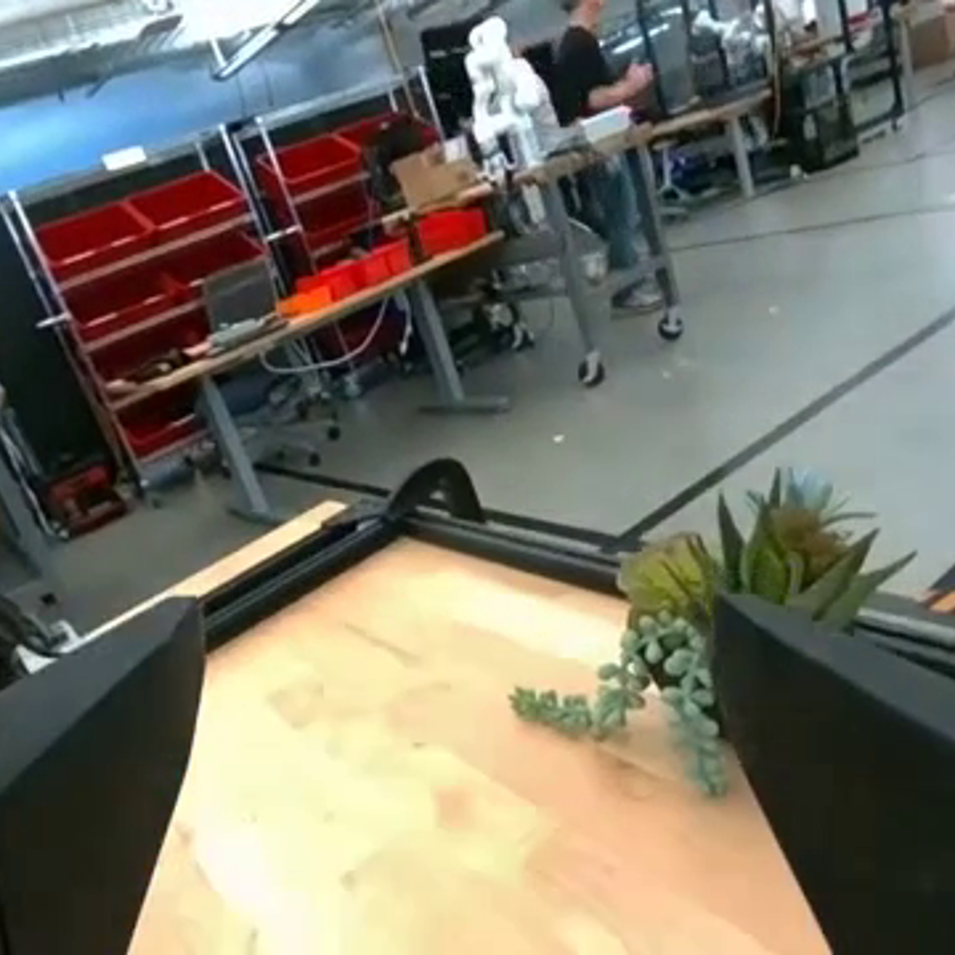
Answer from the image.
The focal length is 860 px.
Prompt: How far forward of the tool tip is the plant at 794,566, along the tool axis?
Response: Roughly 20.8 centimeters

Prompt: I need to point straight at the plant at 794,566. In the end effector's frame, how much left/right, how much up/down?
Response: 15.7 centimeters right, 9.4 centimeters down

